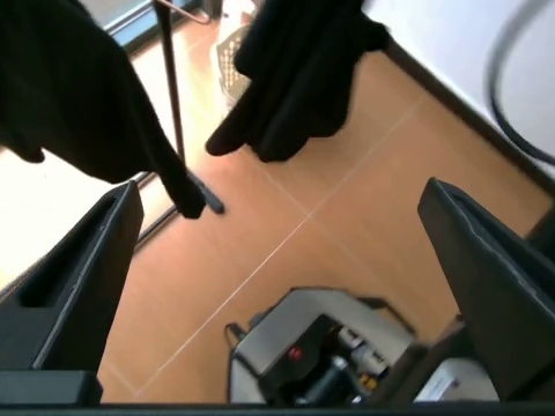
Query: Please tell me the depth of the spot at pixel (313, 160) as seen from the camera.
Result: 59.2 in
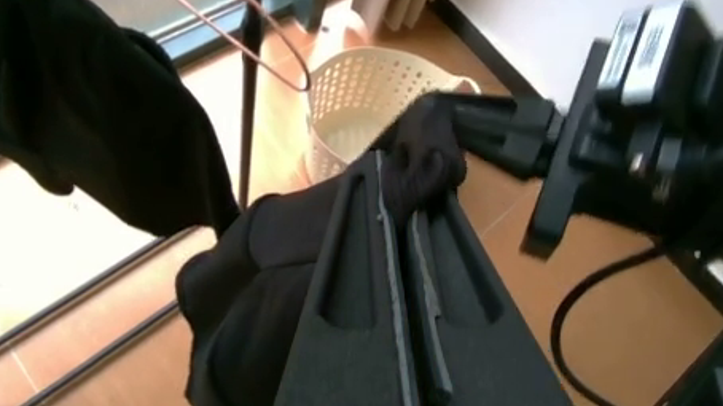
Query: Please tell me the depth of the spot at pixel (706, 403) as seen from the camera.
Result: 20.4 in
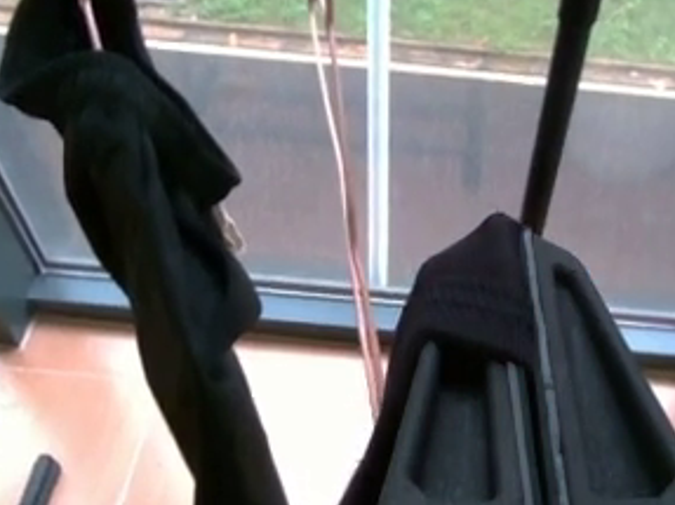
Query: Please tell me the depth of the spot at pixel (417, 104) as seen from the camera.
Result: 51.1 in
